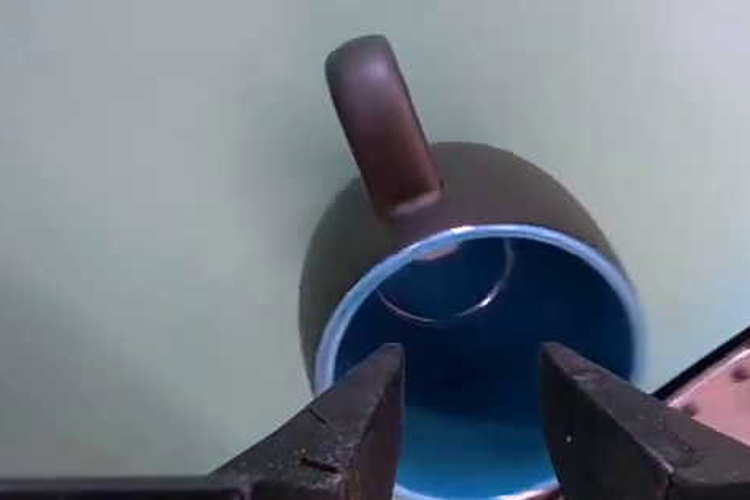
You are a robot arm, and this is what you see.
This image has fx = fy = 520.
Of the statements the handle seen at column 367, row 88 is nearer or the dark blue mug seen at column 463, row 267 is nearer, regarding closeness to the lens, which one is an error?
The dark blue mug is nearer.
Under the convention that brightness falls off with distance from the lens in a depth image, which object shows up more brightly, the dark blue mug seen at column 463, row 267 or the handle seen at column 367, row 88?
The handle.
If you convert top-origin pixel y to y-up coordinates using y' = height - y, which has the larger y', the handle seen at column 367, row 88 or the dark blue mug seen at column 463, row 267?
The handle.
